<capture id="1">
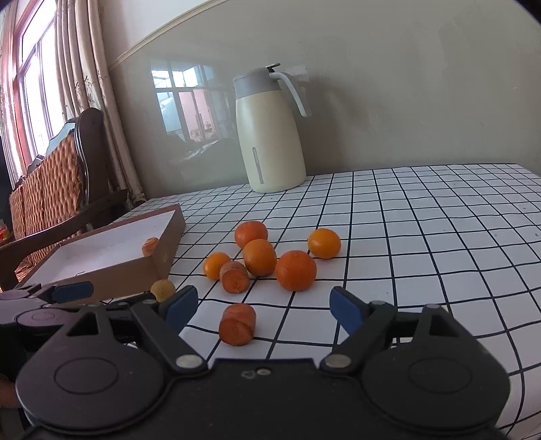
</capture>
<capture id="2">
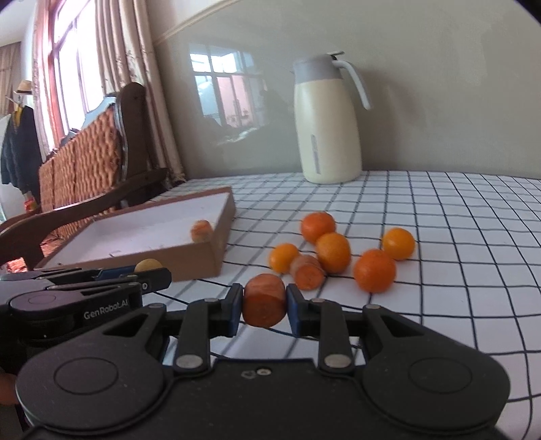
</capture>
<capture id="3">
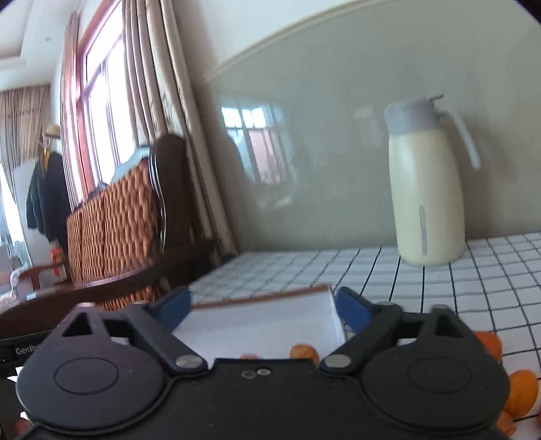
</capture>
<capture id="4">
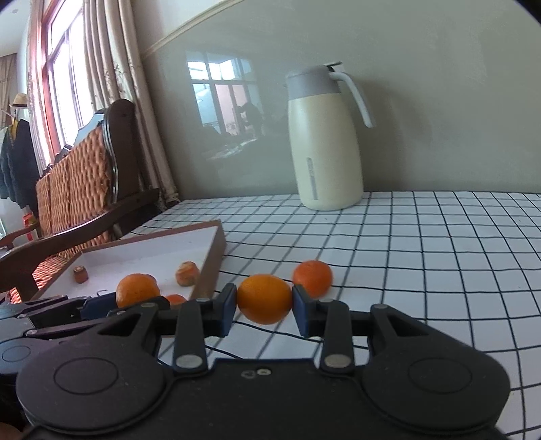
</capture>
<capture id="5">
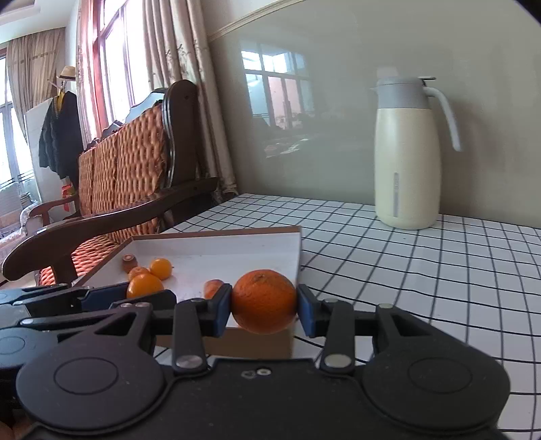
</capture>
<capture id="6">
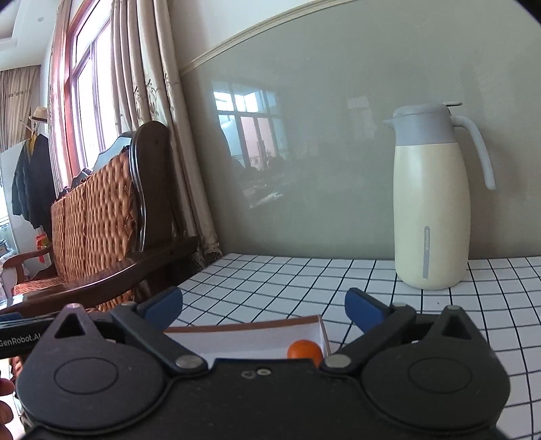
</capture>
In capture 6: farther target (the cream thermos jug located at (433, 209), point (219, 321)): point (219, 321)
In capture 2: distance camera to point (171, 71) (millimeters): 700
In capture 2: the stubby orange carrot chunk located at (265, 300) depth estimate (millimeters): 124
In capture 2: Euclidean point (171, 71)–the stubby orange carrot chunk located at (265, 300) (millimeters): 875
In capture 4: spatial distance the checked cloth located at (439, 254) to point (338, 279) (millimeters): 140
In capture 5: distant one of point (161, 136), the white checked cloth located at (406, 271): point (161, 136)
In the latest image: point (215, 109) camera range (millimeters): 596
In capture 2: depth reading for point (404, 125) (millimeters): 480
